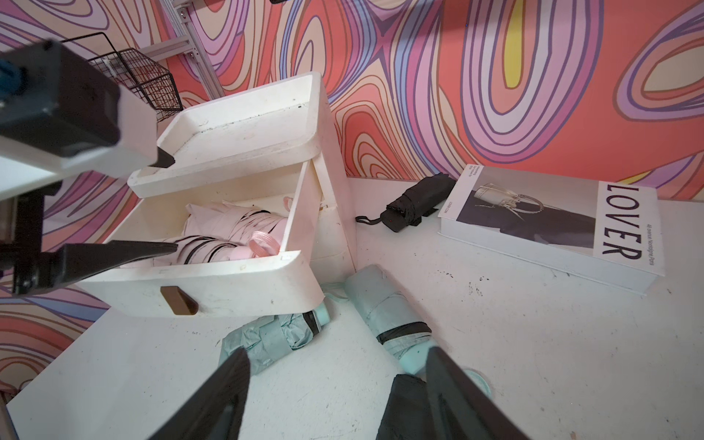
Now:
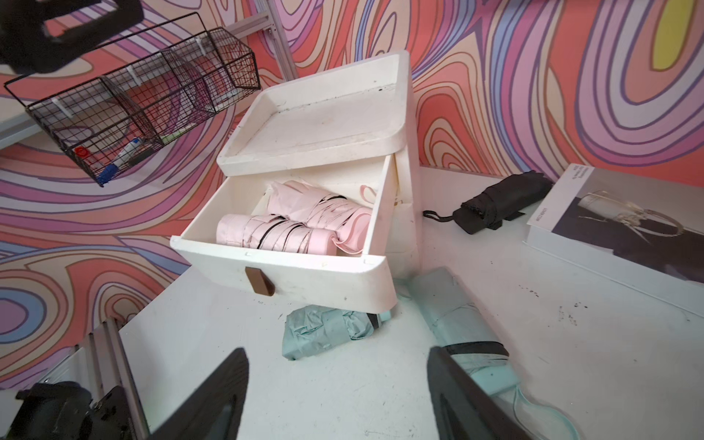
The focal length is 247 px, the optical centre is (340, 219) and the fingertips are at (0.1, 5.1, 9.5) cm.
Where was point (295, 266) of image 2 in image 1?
[213, 275]
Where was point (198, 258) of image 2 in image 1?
[107, 288]
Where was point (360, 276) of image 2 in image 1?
[279, 273]
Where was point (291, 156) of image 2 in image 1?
[210, 170]
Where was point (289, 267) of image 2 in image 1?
[207, 278]
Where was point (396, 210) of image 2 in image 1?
[322, 214]
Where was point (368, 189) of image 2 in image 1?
[291, 197]
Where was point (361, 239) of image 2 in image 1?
[284, 244]
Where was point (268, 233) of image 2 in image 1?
[191, 257]
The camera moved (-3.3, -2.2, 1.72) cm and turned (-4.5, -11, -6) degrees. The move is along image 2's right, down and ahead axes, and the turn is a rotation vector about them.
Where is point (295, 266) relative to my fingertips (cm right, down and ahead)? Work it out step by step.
In image 1: (213, 275)
Lens distortion: small
Corrected for the turn = (213, 275) rotated by (4.5, 11, 6) degrees = (266, 242)
Parallax in x = 266 - 295 = -29 px
Pixels from centre = 266 - 340 = -74 px
Depth = (focal length × move right - pixels from centre × move ahead) / parallax = (247 × (-3.3) - (-74) × 1.72) / (-29) = (-815.1 - (-127.28)) / (-29) = -687.82 / (-29) = 23.7 cm
Right of the camera ≈ -4.3 cm
Down from the camera ≈ 4.2 cm
From the fingertips = (right, down, depth) - fingertips = (-4.3, 4.2, 23.7) - (0.1, 5.1, 9.5) = (-4.4, -0.9, 14.2) cm
Between the fingers? no
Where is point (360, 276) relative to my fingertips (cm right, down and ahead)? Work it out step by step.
In image 1: (279, 273)
Lens distortion: small
Corrected for the turn = (279, 273) rotated by (4.5, 11, 6) degrees = (324, 248)
Parallax in x = 324 - 360 = -36 px
Pixels from centre = 324 - 340 = -16 px
Depth = (focal length × move right - pixels from centre × move ahead) / parallax = (247 × (-3.3) - (-16) × 1.72) / (-36) = (-815.1 - (-27.52)) / (-36) = -787.58 / (-36) = 21.9 cm
Right of the camera ≈ 1.8 cm
Down from the camera ≈ 4.7 cm
From the fingertips = (right, down, depth) - fingertips = (1.8, 4.7, 21.9) - (0.1, 5.1, 9.5) = (1.7, -0.4, 12.4) cm
Between the fingers? no
